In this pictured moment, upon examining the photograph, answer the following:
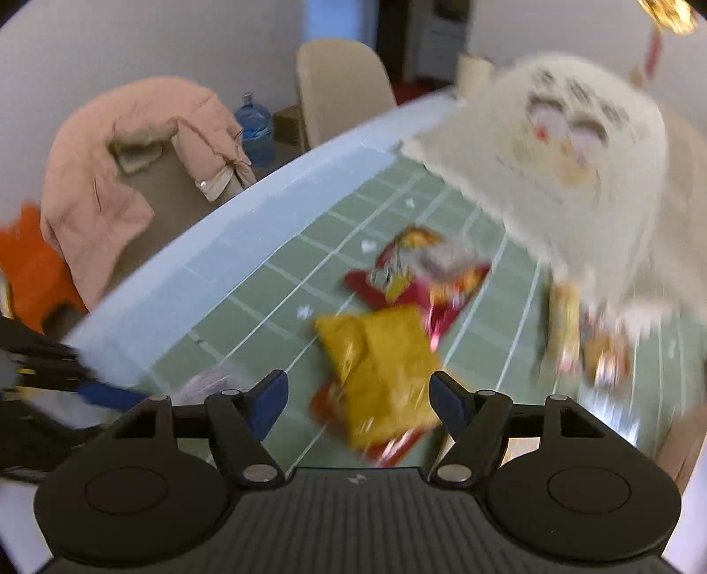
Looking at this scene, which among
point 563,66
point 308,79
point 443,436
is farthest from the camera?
point 308,79

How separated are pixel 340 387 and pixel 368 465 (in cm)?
5.7

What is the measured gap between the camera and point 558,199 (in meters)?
0.327

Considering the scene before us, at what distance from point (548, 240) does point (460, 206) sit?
0.383 feet

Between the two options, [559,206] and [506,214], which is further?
[506,214]

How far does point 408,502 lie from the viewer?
4.9 cm

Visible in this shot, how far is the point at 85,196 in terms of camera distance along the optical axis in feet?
1.523

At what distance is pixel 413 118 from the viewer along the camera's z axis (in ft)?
1.886

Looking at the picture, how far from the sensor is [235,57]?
4.748ft

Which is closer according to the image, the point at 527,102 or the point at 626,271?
the point at 626,271

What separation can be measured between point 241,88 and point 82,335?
6.453 ft

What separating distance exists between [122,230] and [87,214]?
9.2 centimetres

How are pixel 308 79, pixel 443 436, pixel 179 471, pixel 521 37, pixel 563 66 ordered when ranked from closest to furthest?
pixel 179 471, pixel 443 436, pixel 563 66, pixel 308 79, pixel 521 37

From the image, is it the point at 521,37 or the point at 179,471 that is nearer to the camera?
the point at 179,471

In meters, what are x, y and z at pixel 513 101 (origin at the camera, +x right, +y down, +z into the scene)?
(0.211, -0.271, 0.355)

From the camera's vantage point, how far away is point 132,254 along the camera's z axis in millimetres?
571

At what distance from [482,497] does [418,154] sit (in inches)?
19.14

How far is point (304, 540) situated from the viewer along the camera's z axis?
40 millimetres

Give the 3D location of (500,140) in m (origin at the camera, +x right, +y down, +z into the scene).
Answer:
(0.190, -0.213, 0.376)

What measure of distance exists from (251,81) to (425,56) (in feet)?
7.666

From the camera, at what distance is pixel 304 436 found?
0.208m

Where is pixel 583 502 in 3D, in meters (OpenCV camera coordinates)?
(0.040, 0.036, 0.040)

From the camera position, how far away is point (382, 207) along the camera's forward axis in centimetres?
37.0
